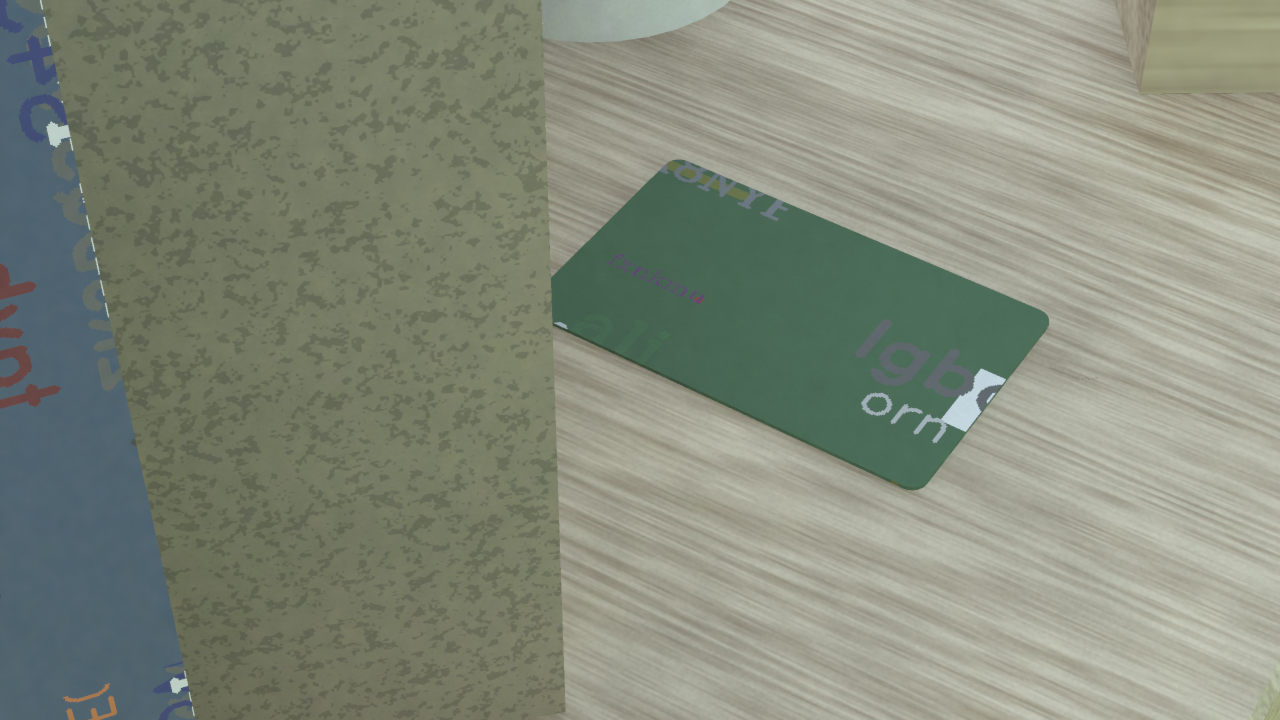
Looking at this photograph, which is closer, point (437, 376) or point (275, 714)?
point (437, 376)

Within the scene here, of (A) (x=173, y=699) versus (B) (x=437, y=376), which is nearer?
(A) (x=173, y=699)

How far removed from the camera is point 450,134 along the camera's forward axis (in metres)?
0.300

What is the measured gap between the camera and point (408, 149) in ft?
0.986

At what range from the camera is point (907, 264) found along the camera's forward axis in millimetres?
464

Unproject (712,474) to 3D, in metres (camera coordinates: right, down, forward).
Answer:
(0.013, 0.020, 0.426)

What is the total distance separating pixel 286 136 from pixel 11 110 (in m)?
0.113

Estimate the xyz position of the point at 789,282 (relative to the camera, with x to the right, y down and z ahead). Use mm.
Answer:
(29, -15, 460)

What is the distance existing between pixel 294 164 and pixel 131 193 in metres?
0.020

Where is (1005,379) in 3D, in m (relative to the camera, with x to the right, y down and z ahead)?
(0.068, 0.004, 0.442)

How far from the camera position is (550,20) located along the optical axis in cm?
51.3

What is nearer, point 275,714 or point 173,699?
point 173,699

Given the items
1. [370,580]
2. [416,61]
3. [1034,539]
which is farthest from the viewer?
[1034,539]

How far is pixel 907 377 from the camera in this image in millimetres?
442

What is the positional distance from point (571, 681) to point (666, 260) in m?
0.103

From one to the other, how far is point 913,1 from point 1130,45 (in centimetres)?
4.9

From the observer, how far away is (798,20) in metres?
0.521

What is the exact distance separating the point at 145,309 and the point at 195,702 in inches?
3.24

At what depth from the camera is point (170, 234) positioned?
0.302m

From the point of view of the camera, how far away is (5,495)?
209mm

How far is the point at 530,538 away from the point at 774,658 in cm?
6.0

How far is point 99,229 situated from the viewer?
0.979 feet

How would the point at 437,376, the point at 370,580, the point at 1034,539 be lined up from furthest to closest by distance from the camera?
the point at 1034,539 > the point at 370,580 > the point at 437,376
